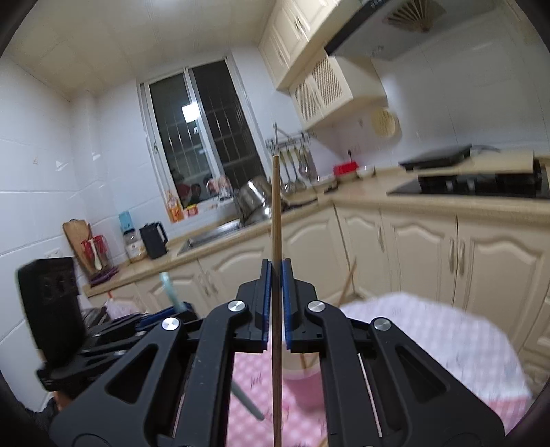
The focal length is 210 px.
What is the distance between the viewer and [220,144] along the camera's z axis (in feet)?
5.721

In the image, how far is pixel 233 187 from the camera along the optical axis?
1812mm

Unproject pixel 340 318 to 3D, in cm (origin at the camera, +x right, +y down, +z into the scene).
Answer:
(2.4, 4.1, 7.1)

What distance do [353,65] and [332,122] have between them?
694 millimetres

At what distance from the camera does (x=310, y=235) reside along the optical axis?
1.274 meters

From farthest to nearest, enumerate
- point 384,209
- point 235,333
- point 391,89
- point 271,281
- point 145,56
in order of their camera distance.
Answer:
point 145,56 → point 391,89 → point 384,209 → point 271,281 → point 235,333

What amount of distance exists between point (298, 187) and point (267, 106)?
795 mm

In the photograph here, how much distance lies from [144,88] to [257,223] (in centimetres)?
170.4

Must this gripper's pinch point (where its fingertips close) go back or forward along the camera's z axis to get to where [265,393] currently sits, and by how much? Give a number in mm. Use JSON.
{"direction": "forward", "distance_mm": 133}

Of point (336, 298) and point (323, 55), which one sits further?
point (336, 298)

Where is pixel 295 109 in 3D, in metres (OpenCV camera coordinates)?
(0.167, -0.949, 1.800)

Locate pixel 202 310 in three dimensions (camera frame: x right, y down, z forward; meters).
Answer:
(-0.448, 0.592, 1.119)

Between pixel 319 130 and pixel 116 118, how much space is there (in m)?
1.879

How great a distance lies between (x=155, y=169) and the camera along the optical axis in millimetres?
1522

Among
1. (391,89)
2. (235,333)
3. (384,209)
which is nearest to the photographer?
(235,333)

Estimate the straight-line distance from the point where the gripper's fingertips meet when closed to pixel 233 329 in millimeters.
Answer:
62

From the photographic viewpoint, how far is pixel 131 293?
39.04 inches

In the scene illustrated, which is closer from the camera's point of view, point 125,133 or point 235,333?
point 235,333

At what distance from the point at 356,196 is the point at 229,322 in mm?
1137

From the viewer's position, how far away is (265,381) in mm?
292

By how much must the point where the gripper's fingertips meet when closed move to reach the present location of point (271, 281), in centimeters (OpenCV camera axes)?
(-0.4, 0.0, -2.3)

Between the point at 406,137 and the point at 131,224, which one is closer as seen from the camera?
the point at 406,137

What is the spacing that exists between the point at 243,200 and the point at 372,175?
1.048m

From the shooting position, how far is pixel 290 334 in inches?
2.66

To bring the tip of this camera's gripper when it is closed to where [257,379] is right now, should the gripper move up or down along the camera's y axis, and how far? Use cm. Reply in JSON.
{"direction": "down", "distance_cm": 27.4}

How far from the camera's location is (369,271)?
1.157 metres

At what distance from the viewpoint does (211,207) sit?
170.4cm
